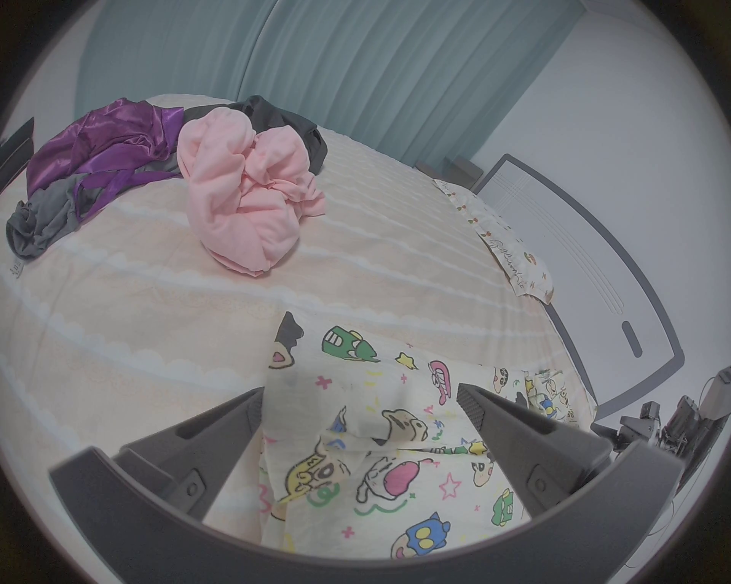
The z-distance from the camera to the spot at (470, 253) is 50.9cm.
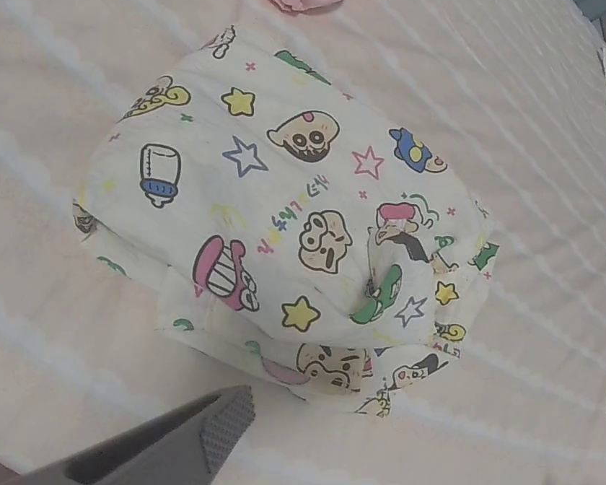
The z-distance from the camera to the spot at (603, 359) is 46.0cm.
